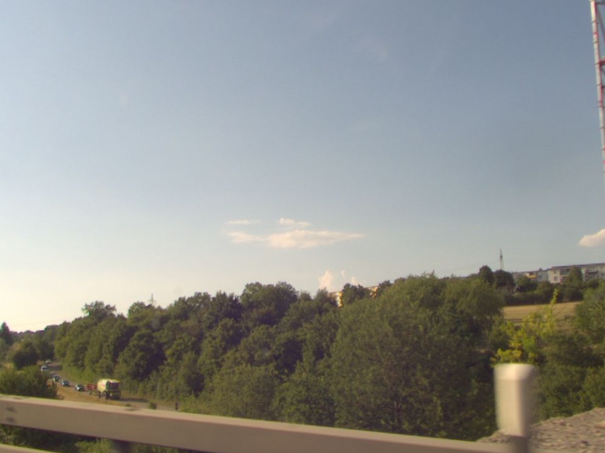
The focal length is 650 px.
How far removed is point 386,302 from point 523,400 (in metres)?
50.8

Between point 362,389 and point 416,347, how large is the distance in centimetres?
482

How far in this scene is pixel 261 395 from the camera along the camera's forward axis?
141ft

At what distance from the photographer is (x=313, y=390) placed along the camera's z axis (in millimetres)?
32982

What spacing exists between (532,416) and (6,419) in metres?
58.9

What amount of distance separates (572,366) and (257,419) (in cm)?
4960

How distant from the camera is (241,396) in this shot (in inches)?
1755

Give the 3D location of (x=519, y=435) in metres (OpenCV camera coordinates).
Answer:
(25.28, 23.66, 76.48)

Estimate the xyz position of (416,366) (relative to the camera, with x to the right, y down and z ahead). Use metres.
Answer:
(5.72, 6.86, 32.92)

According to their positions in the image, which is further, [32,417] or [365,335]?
[32,417]

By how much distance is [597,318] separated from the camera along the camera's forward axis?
81.7 m

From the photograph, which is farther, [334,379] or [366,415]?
[334,379]

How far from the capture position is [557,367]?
7740 centimetres

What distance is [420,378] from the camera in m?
29.7

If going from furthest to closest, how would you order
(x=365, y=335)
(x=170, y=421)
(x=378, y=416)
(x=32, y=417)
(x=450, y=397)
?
(x=32, y=417), (x=170, y=421), (x=378, y=416), (x=365, y=335), (x=450, y=397)

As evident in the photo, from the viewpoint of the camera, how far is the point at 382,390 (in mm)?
30312

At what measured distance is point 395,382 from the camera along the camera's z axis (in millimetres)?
30412

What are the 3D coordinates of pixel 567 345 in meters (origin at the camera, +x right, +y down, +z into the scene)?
(30.78, 13.59, 77.92)

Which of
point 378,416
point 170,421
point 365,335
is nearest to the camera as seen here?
point 365,335

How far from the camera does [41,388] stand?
61.5 m

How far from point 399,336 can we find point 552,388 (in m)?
50.9

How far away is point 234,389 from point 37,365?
29990mm

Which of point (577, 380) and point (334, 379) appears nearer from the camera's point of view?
point (334, 379)
